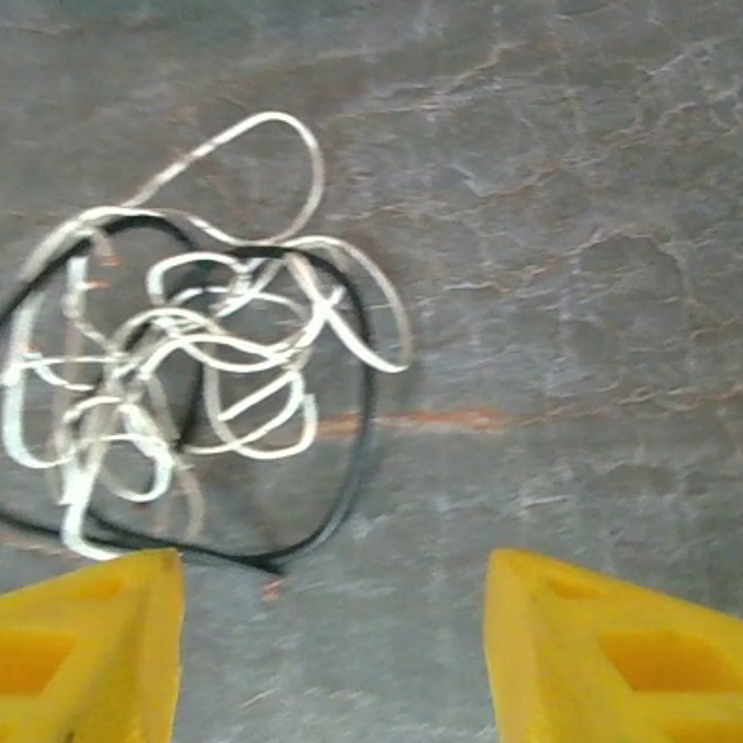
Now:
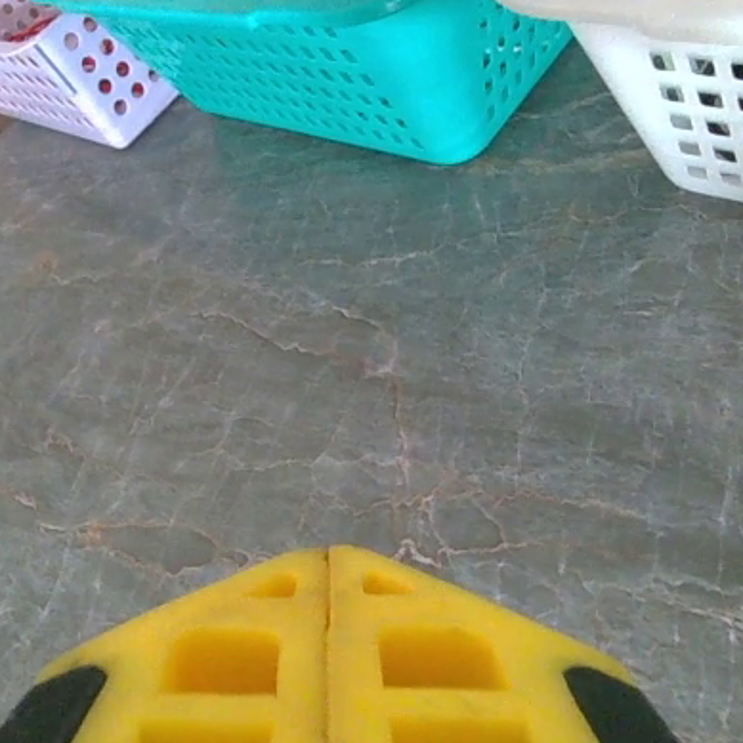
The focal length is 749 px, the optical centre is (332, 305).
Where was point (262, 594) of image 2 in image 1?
on the gripper
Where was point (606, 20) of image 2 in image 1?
out of view
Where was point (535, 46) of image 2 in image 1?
out of view
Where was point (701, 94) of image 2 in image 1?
out of view
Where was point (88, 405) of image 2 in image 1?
out of view
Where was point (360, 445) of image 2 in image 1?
[128, 94]
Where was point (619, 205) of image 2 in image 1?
out of view
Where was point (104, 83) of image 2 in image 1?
out of view
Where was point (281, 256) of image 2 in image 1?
out of view
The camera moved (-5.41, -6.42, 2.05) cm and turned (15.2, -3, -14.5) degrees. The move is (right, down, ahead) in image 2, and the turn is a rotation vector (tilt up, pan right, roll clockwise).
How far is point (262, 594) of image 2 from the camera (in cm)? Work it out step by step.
In image 1: it moves with the camera, so can't triangulate
Depth by eye: about 7.8 cm
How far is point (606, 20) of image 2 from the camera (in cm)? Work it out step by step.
In image 1: out of view, so can't triangulate
Depth by eye: about 17.2 cm
